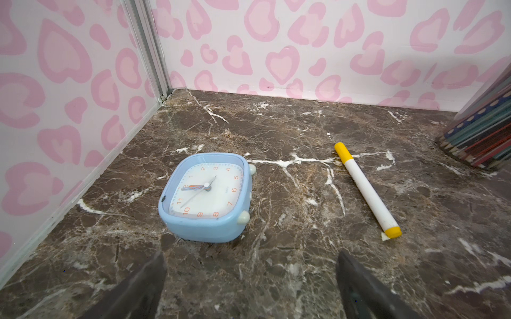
(1) If you average the pixel positions of the blue alarm clock at (206,195) and the white-and-yellow marker at (389,225), is the result to the left or right of the blue alarm clock at (206,195)?
1: left
2: right
Solution: 2: right
(2) Of the blue alarm clock at (206,195) or the white-and-yellow marker at (389,225), which would a left-moving sweep hit last?
1: the blue alarm clock
2: the white-and-yellow marker
Solution: 1: the blue alarm clock
